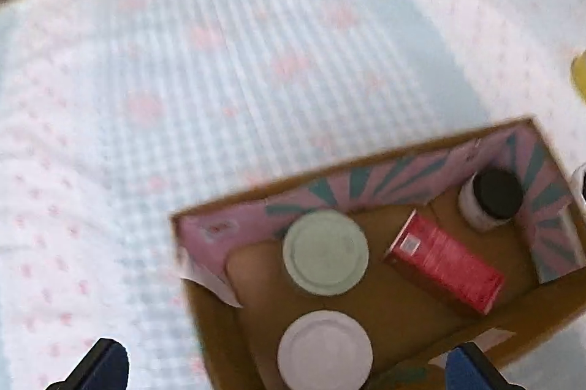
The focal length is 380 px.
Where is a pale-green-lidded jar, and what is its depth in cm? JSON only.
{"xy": [324, 249], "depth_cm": 29.7}
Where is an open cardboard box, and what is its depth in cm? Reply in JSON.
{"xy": [561, 312], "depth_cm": 23.2}
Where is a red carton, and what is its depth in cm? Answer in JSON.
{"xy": [444, 261], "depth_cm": 29.5}
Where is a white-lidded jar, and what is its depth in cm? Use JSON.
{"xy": [324, 357], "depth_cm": 26.3}
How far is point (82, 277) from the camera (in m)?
0.328
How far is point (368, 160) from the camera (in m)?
0.259
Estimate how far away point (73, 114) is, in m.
0.372
